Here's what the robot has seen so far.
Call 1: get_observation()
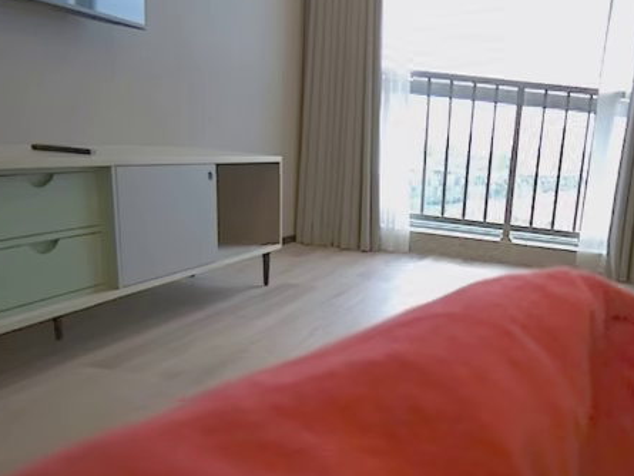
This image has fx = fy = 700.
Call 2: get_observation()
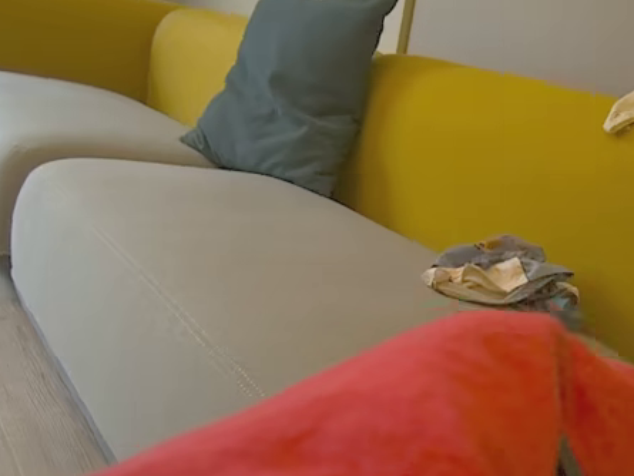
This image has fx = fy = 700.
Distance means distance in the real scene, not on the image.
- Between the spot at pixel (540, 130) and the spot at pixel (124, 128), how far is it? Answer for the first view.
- 2.01m.
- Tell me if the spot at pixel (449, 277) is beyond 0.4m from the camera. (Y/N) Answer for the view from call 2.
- Y.
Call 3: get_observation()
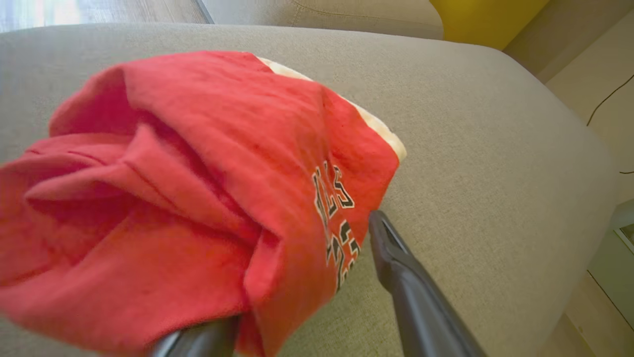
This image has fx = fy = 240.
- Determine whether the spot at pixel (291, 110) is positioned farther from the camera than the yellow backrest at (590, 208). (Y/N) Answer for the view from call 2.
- Y.
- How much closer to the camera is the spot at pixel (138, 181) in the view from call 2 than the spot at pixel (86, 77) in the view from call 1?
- 1.05m.
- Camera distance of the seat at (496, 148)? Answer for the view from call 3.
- 0.35m.
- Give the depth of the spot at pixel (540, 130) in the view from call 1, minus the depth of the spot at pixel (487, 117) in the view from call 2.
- 2.36m.
